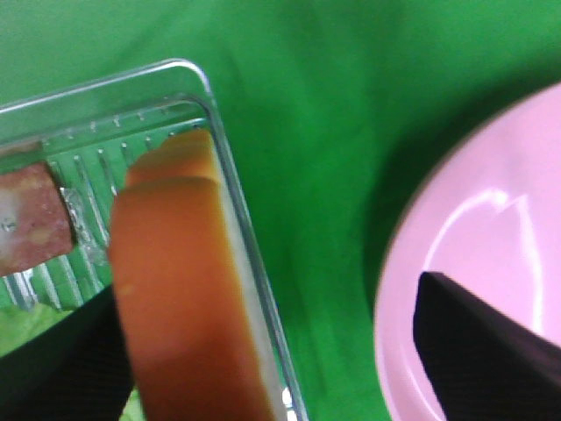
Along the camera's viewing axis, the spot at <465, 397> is 95 mm out.
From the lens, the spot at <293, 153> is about 196 mm away.
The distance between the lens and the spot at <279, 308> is 208 mm.
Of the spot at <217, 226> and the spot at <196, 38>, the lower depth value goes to the spot at <217, 226>.
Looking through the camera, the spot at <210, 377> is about 71 mm away.
